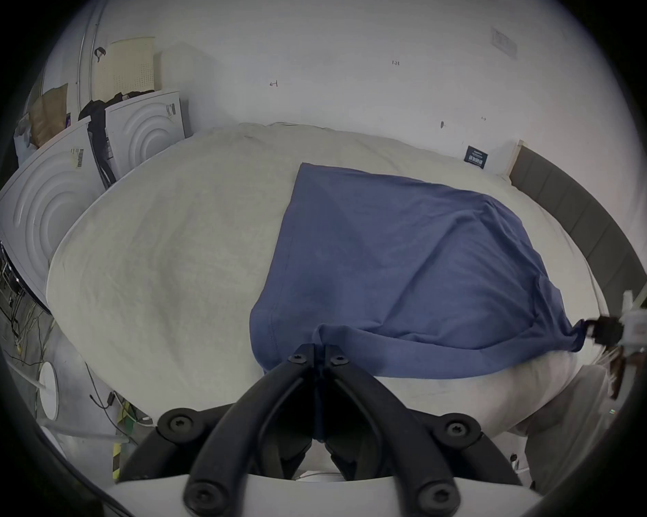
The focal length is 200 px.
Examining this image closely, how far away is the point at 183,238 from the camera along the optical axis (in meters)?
0.24

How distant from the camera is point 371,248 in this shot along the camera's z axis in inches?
10.17

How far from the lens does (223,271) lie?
0.21m

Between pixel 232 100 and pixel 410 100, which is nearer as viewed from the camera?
pixel 410 100

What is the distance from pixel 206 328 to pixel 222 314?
0.075ft

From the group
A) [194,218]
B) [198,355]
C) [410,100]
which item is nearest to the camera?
[198,355]

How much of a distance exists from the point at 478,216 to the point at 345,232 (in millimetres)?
340

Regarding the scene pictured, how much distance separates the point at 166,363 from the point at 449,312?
315mm

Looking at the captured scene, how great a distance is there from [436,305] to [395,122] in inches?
43.15

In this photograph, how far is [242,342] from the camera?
0.531ft

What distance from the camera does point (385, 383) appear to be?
150 mm

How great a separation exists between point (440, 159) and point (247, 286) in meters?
0.98

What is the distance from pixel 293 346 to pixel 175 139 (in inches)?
53.39

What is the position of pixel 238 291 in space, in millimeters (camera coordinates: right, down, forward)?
(-93, 36, 197)

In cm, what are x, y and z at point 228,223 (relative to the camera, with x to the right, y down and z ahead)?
(-14.4, -5.4, 27.2)

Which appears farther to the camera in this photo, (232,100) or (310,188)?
(232,100)

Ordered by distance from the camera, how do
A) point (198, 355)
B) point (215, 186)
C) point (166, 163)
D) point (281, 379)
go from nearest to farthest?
1. point (281, 379)
2. point (198, 355)
3. point (215, 186)
4. point (166, 163)

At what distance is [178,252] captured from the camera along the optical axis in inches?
8.84

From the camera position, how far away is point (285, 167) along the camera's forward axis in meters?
0.42

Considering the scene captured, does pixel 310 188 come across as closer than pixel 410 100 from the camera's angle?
Yes

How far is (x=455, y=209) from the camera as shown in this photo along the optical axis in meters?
0.35

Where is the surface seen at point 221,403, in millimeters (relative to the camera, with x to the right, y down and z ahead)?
(-87, 124, 121)

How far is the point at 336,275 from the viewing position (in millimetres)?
223
